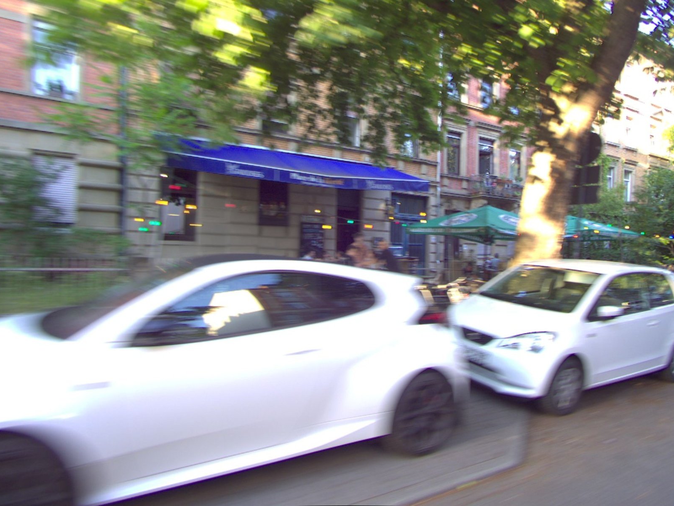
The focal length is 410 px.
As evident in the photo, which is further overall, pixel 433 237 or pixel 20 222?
pixel 433 237

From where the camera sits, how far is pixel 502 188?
20.2m

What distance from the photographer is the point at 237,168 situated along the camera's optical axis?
465 inches

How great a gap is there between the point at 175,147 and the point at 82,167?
4.01 metres

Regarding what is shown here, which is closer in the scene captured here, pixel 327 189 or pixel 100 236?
pixel 100 236

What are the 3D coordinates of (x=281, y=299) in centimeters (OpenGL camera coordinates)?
(-39, -32, -296)

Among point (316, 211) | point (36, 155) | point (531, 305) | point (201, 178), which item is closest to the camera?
point (531, 305)

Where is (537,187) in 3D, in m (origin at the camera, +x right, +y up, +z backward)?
(3.33, 1.05, -6.77)

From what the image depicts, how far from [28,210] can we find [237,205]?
5.44 metres

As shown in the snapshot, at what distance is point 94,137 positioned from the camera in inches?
488

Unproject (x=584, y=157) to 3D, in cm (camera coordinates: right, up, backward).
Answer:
(460, 171, -756)

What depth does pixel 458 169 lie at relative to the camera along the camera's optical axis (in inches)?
772

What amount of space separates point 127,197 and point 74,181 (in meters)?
1.39

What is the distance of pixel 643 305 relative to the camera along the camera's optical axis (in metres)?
4.80

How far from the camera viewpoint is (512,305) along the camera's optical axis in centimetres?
461

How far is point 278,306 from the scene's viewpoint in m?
2.89

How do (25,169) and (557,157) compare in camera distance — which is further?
(25,169)

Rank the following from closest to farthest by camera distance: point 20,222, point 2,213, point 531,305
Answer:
point 531,305
point 2,213
point 20,222

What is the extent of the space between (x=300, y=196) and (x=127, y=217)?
5762 mm

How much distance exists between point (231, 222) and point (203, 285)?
12.1m

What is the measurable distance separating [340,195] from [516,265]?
11.4 metres

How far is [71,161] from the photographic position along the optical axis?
12241mm

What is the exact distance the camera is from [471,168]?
65.3 ft
